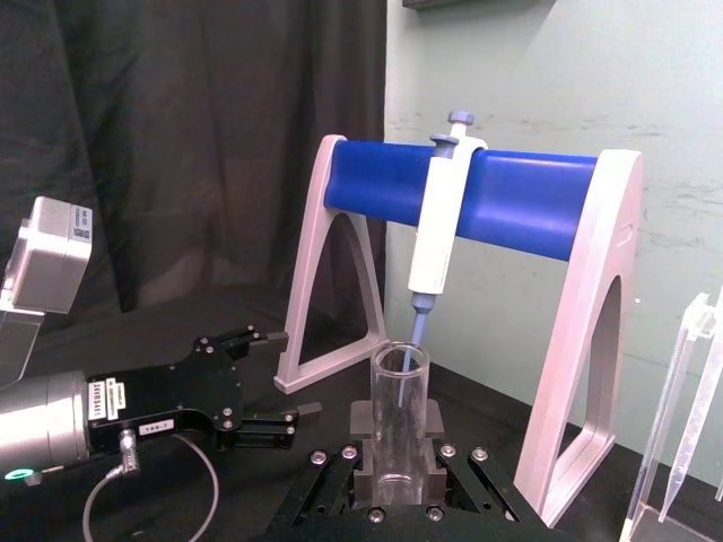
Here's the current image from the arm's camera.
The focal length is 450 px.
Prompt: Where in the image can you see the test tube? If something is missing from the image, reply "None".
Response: 401,390

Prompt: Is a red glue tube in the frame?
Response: Nope

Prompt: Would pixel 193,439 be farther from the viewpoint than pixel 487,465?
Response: Yep

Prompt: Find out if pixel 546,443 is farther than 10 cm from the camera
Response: Yep

